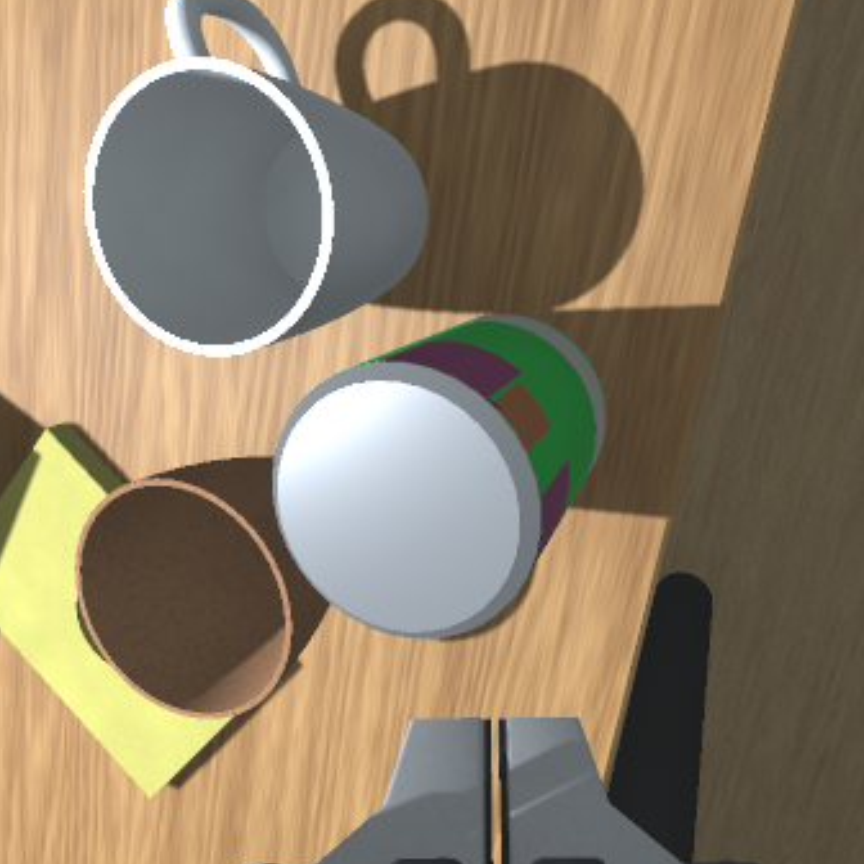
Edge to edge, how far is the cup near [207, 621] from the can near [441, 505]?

0.029 meters

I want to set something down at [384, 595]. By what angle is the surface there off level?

0 deg

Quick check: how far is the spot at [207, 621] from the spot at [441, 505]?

0.170 meters

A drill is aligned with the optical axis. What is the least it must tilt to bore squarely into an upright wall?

64 deg

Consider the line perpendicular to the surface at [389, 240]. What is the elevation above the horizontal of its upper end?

5 deg

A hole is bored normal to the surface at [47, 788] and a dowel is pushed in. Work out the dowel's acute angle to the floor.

90 deg

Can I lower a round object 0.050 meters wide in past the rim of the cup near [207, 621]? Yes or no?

yes

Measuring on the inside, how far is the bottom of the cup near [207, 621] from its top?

0.074 meters

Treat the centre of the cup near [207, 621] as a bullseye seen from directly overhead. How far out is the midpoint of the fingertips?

0.162 meters

